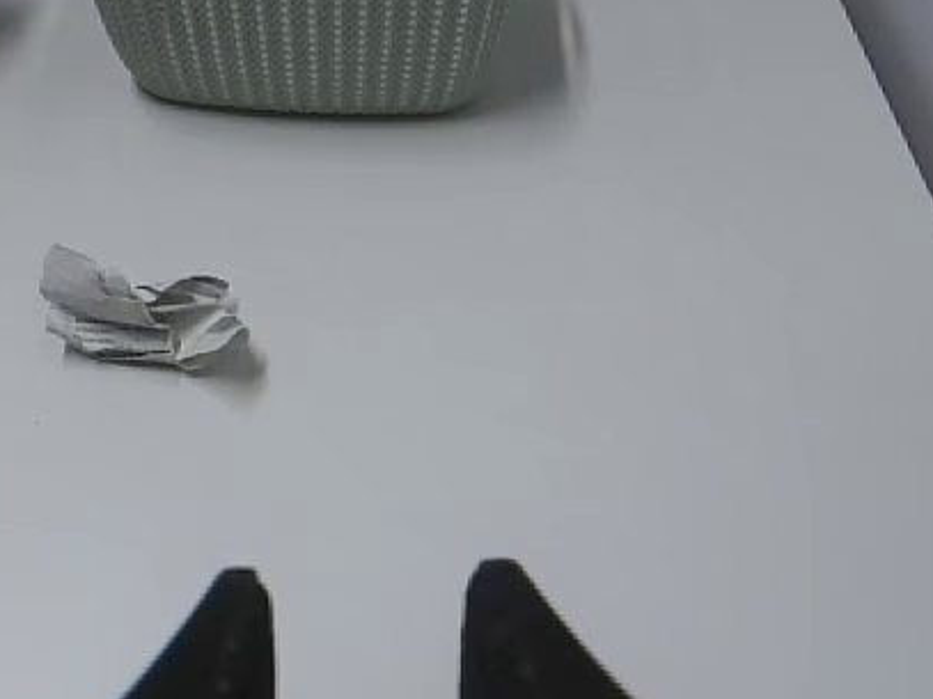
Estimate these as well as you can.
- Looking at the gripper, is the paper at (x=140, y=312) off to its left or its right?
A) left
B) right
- A) left
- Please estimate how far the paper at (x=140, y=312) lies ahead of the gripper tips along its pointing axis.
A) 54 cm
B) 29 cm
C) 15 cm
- B) 29 cm
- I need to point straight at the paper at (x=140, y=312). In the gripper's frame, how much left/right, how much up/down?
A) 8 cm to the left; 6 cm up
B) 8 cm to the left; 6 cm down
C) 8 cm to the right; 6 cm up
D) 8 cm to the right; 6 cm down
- B) 8 cm to the left; 6 cm down
